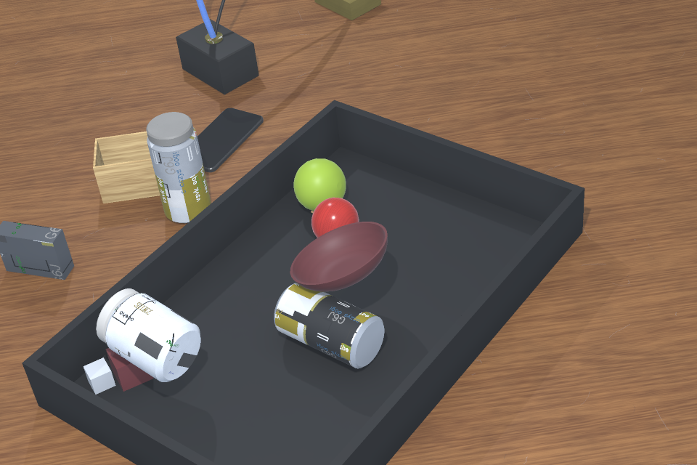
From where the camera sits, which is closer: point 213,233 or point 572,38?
point 213,233

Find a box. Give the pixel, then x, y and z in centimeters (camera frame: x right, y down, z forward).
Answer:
[35,250], at (-41.0, 2.3, 157.9)

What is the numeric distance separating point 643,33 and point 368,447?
96.2 cm

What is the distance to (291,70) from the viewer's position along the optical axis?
1.938m

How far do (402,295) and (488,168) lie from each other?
0.219 metres

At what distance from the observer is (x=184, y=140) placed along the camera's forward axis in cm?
158.3

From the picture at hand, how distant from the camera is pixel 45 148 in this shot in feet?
6.018

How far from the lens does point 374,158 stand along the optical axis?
173.4cm

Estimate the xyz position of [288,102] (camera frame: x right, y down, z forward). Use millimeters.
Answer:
(-93, -201, 1869)

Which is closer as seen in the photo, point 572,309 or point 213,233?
point 572,309

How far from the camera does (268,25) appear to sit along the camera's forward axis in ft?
6.724

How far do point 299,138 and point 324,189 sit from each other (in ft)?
0.337

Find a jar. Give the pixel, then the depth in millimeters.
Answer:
(178, 166), 1599 millimeters

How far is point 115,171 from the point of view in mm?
1685

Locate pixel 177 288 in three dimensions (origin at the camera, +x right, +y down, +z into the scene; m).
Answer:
(-0.221, 0.072, 1.561)

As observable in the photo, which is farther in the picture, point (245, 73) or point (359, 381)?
point (245, 73)

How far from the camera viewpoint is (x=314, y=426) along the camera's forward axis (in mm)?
1371

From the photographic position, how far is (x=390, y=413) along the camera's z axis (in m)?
1.290

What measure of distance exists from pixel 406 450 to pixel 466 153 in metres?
0.452
